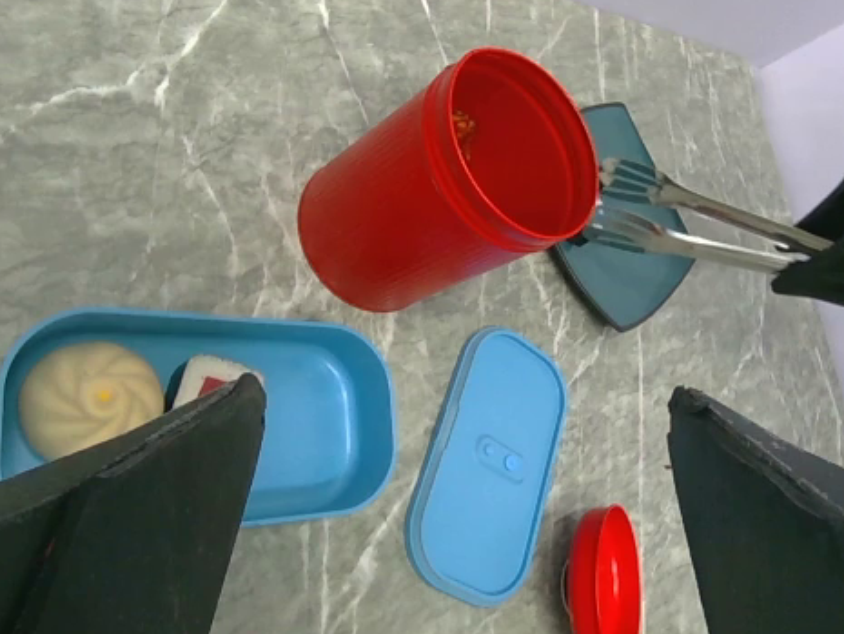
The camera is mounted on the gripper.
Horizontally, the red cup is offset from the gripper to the left.
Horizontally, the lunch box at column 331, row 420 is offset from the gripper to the left.
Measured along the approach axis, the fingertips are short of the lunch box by 13.5 cm.
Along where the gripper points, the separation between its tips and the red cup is 18.5 cm.
